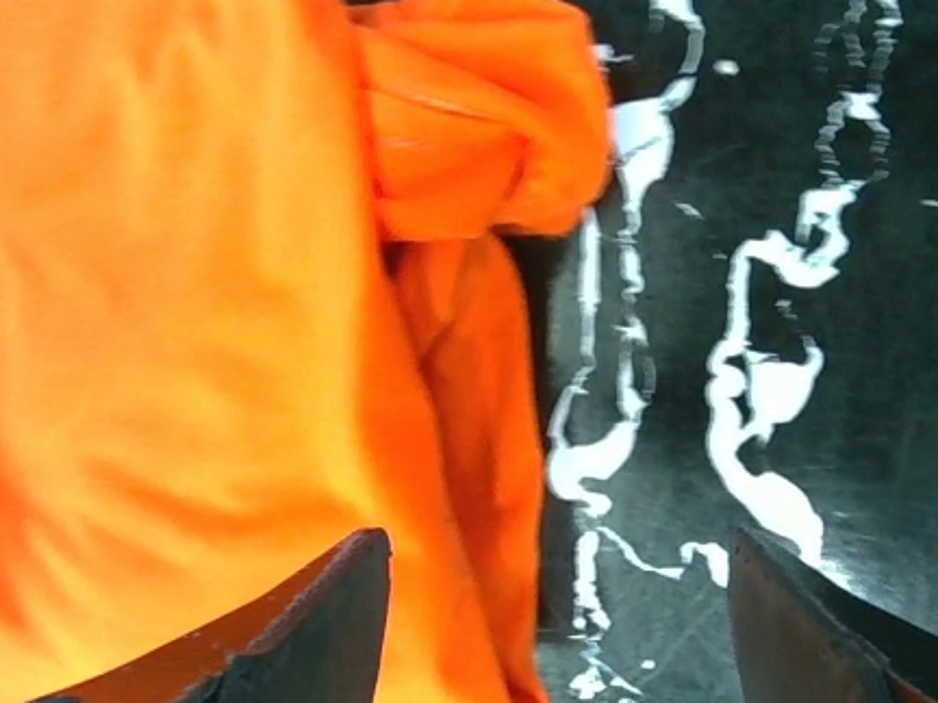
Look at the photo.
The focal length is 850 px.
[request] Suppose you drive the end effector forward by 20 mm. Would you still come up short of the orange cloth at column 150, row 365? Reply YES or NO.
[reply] YES
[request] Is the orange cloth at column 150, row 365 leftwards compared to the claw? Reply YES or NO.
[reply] YES
